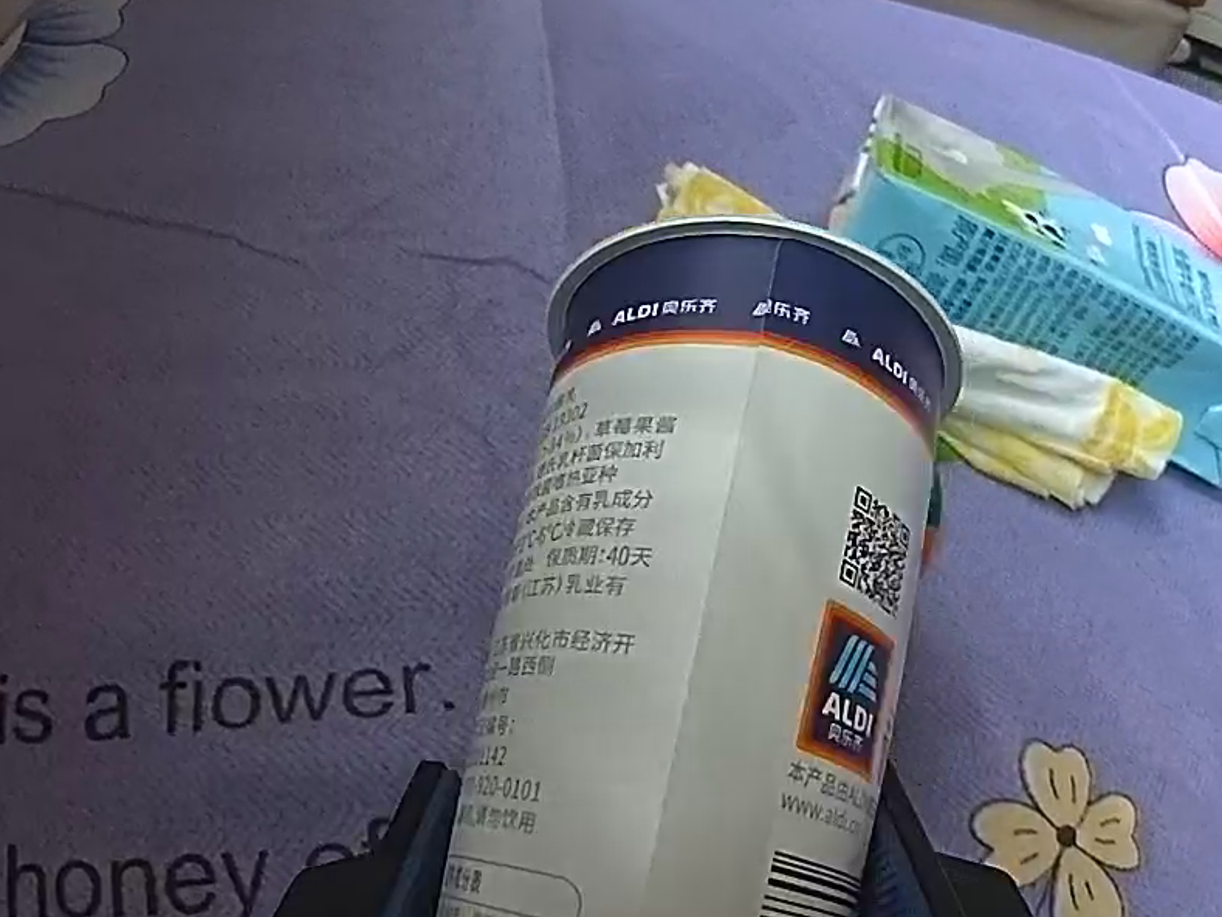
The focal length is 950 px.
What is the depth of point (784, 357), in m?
0.10
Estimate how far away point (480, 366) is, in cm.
19.7
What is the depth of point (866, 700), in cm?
9.8
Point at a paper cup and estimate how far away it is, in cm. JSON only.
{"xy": [707, 724], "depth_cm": 9.0}
